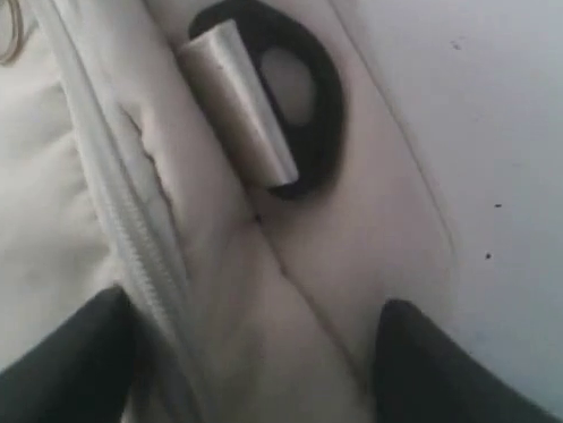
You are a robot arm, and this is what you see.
camera depth of the spot at (69, 362)	8.5 centimetres
camera depth of the spot at (377, 370)	12.0 centimetres
camera depth of the spot at (390, 324)	11.1 centimetres
camera depth of the spot at (408, 355)	10.1 centimetres
